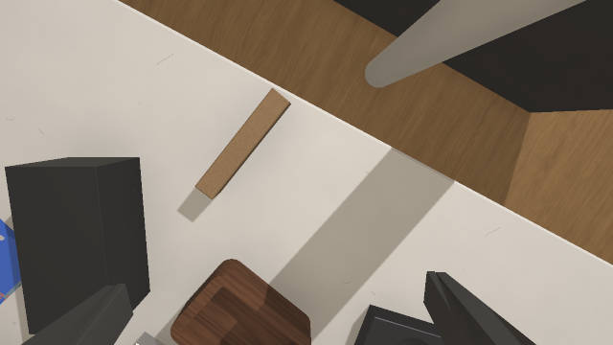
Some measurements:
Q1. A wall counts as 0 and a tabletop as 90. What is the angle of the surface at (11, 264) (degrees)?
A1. ~79°

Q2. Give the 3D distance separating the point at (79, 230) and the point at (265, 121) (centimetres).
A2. ~13 centimetres

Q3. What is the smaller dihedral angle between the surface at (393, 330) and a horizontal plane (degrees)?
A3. ~0°

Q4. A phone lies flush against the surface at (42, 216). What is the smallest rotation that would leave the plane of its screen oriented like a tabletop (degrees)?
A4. ~0°

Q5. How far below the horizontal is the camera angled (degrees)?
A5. ~81°

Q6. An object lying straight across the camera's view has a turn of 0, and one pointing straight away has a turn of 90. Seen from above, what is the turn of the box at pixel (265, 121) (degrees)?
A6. ~51°

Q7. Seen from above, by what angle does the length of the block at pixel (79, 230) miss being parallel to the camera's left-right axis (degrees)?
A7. ~90°

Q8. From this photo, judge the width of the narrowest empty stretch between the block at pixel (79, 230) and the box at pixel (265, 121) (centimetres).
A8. ~5 centimetres

